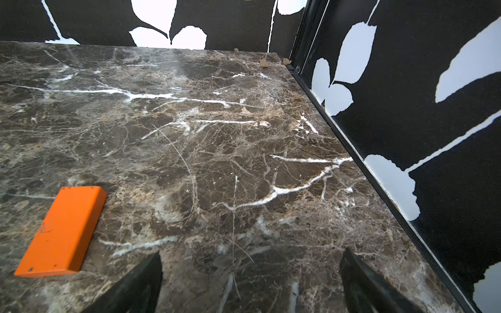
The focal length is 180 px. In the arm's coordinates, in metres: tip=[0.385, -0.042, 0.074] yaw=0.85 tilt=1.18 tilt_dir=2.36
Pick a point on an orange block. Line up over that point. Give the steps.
Orange block: at (54, 254)
Where the gripper would land: (237, 281)
Error right in the picture: about -0.126 m
Error up in the picture: about 0.007 m
Picture right, in the arm's axes = (cos(yaw), sin(yaw)) = (cos(0.85), sin(0.85)) = (0.660, 0.751)
Picture up, in the arm's axes = (-sin(yaw), cos(yaw)) = (-0.751, 0.660)
Move = error right * picture right + error up * picture up = -0.126 * (0.660, 0.751) + 0.007 * (-0.751, 0.660) = (-0.088, -0.090) m
New position = tip + move = (0.385, -0.042) + (-0.088, -0.090) = (0.297, -0.132) m
Distance to move = sqrt((-0.088)^2 + (-0.090)^2) = 0.126 m
Already lined up (within 0.02 m)? 0.126 >= 0.02, so no
